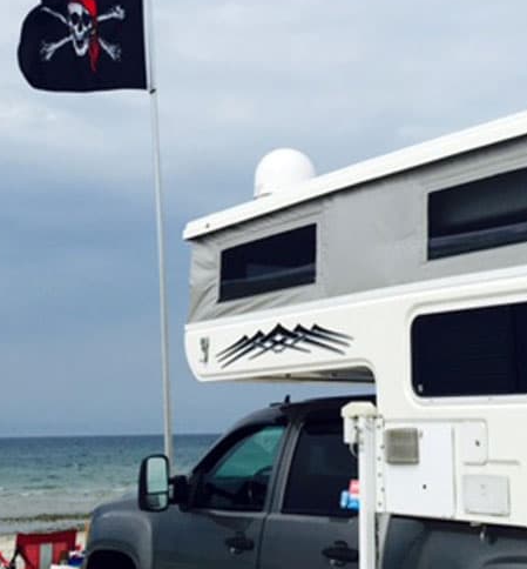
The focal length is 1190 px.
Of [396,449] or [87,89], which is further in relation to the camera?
[87,89]

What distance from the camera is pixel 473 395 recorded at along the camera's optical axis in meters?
4.47

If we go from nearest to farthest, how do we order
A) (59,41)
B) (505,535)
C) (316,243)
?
(505,535) → (316,243) → (59,41)

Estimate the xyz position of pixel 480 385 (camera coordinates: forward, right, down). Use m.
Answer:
(4.45, 0.81, 0.38)

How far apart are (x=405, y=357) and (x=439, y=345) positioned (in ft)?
0.66

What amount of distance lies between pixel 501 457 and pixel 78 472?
5625 cm

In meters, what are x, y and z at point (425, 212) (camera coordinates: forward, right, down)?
(4.79, 0.65, -0.29)

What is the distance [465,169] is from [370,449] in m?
1.16

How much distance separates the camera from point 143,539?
21.3 ft

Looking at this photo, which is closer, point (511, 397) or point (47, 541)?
point (511, 397)

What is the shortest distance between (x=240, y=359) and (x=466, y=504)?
1.80 m

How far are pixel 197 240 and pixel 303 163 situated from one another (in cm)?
72

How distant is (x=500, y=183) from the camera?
14.7 ft

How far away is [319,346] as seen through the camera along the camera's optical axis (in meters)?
5.30

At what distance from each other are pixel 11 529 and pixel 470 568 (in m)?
23.7

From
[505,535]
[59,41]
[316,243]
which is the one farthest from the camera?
[59,41]

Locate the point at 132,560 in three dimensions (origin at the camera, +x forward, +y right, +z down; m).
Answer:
(6.61, -0.74, 1.54)

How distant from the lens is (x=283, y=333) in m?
5.56

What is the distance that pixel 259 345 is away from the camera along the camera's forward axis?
5740mm

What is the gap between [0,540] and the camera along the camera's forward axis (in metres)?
20.9

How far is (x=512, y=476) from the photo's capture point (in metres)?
4.23

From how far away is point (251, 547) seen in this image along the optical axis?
553 cm

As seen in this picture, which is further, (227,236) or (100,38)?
(100,38)
